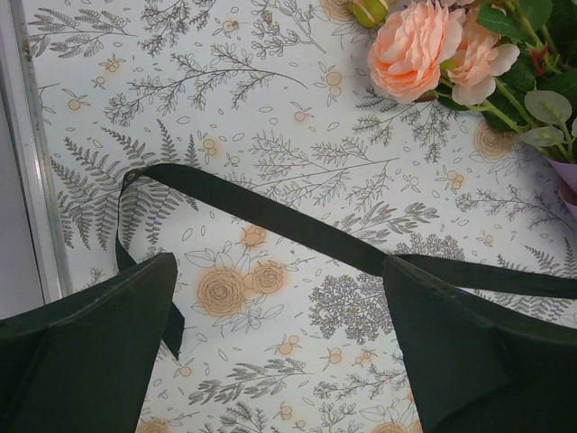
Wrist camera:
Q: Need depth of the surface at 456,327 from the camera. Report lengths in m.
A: ~0.09 meters
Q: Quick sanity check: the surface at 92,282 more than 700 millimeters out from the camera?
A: no
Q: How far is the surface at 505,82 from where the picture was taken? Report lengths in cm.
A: ~28 centimeters
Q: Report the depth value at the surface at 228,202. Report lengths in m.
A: ~0.29 meters
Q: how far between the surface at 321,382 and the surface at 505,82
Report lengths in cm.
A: ~30 centimeters
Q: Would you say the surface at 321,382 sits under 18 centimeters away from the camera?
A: no
